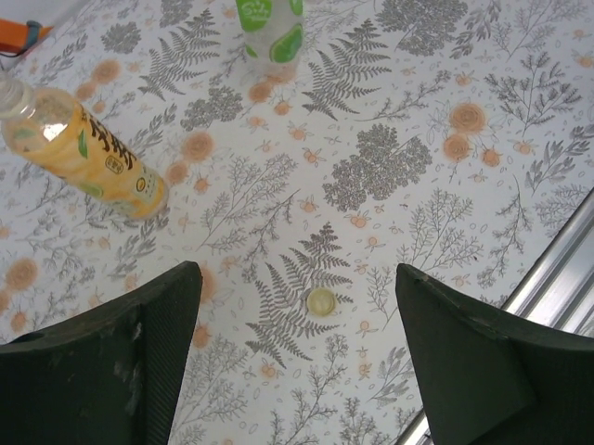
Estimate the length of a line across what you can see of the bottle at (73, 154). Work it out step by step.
Real size ≈ 5.9 cm
Opposite edges: (60, 177), (94, 118)
Size in the image = √((94 - 60)² + (177 - 118)²) = 68 px
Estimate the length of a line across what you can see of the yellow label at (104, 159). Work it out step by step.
Real size ≈ 5.6 cm
Opposite edges: (81, 189), (119, 141)
Size in the image = √((119 - 81)² + (189 - 141)²) = 61 px
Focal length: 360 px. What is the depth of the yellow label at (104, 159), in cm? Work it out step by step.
Distance = focal length × real size / size in the image = 360 × 5.6 / 61 = 33.0 cm
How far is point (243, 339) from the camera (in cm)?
38.2
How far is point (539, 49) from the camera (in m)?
0.437
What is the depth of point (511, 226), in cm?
38.1
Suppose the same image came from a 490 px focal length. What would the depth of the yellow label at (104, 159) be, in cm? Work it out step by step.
Distance = focal length × real size / size in the image = 490 × 5.6 / 61 = 45.0 cm
